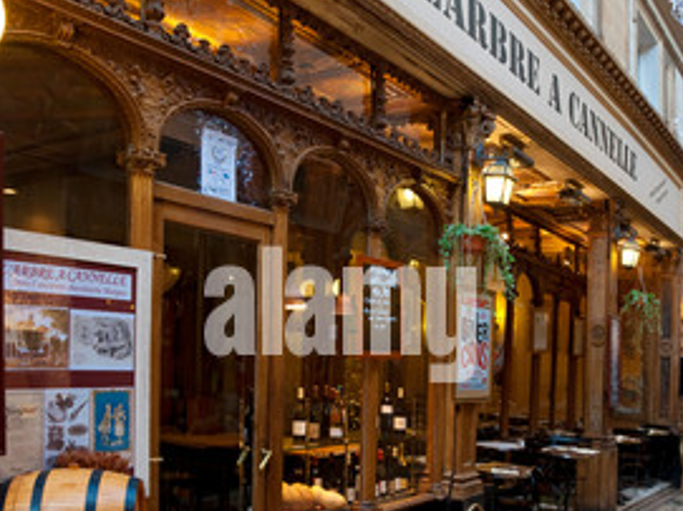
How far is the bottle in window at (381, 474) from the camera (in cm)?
642.6
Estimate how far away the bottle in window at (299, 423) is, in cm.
570.3
